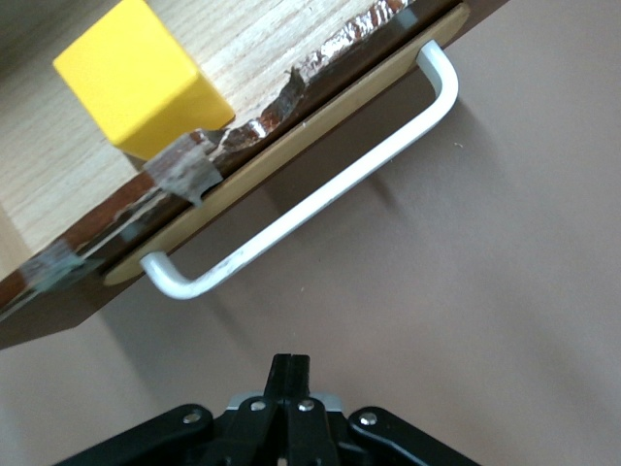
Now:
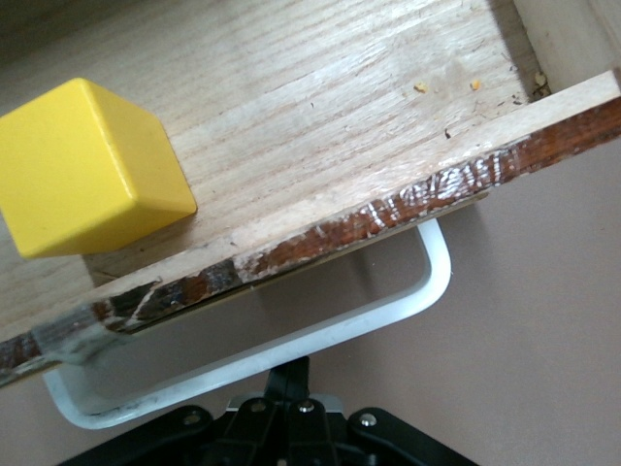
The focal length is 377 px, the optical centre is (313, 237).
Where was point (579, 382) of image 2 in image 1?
[604, 190]
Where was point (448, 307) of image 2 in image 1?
[468, 165]
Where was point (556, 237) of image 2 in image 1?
[539, 76]
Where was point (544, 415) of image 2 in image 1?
[585, 229]
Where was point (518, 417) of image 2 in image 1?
[563, 240]
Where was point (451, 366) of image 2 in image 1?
[489, 215]
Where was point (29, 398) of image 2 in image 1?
[115, 379]
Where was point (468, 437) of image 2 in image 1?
[525, 273]
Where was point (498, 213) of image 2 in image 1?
[483, 73]
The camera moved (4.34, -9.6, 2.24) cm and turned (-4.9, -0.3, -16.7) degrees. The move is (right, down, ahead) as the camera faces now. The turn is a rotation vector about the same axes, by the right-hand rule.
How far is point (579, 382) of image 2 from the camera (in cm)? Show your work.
Match in image 1: (604, 190)
Lens distortion: small
With the camera's turn undone = (604, 190) rotated by (4.9, 0.3, 16.7) degrees = (614, 244)
Disparity in y = 244 - 382 = -138 px
Pixels from centre = 244 - 237 = 7 px
Depth = (focal length · move down - pixels from centre · move ahead) / disparity = (377 · (-9.6) - 7 · 2.24) / (-138) = (-3619.2 - 15.68) / (-138) = -3634.88 / (-138) = 26.3 cm
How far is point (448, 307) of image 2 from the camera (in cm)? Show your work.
Match in image 1: (468, 165)
Lens distortion: small
With the camera's turn undone = (468, 165) rotated by (4.9, 0.3, 16.7) degrees = (492, 180)
Disparity in y = 180 - 307 = -127 px
Pixels from centre = 180 - 237 = -57 px
Depth = (focal length · move down - pixels from centre · move ahead) / disparity = (377 · (-9.6) - (-57) · 2.24) / (-127) = (-3619.2 - (-127.68)) / (-127) = -3491.52 / (-127) = 27.5 cm
